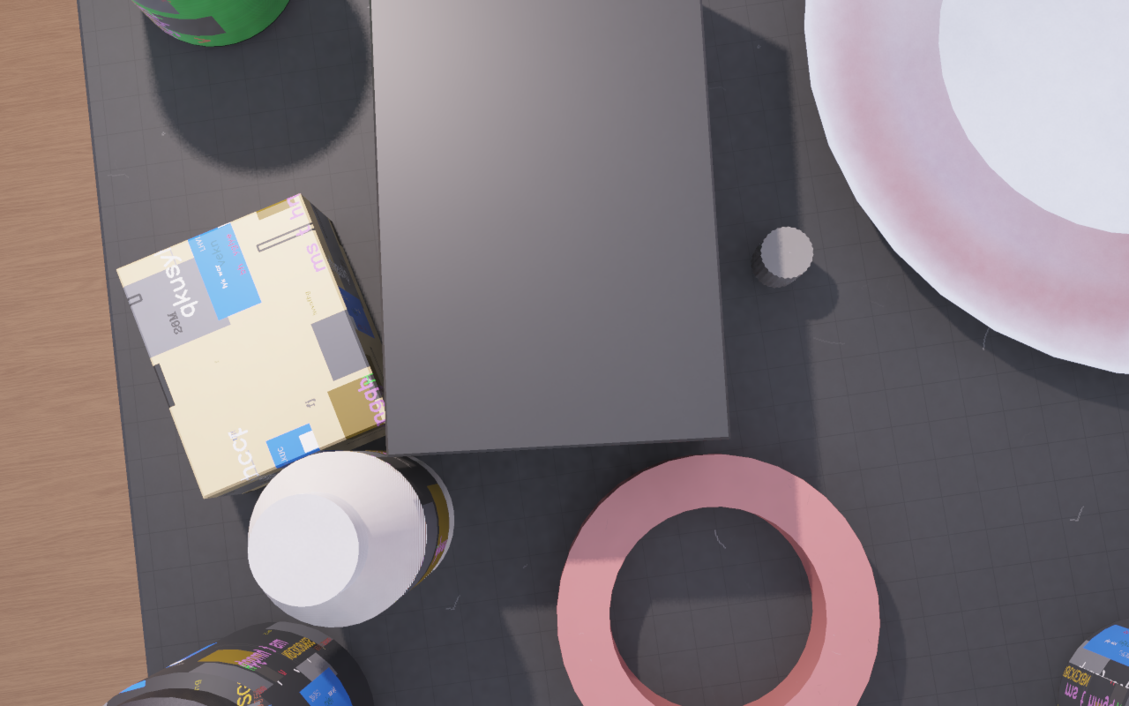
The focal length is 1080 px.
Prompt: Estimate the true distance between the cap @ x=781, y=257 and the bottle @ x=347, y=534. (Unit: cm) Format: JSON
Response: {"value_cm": 18.8}

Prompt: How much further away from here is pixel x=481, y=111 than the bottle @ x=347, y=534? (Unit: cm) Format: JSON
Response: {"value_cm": 5.1}

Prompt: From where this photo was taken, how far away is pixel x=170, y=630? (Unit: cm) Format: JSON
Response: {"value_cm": 40.6}

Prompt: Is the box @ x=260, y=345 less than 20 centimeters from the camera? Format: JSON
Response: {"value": false}

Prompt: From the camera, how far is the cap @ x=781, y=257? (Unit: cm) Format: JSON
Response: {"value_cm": 39.0}

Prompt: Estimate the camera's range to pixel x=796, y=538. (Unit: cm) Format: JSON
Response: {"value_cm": 38.0}

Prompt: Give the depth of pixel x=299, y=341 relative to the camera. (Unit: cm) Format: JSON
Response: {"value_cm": 36.5}

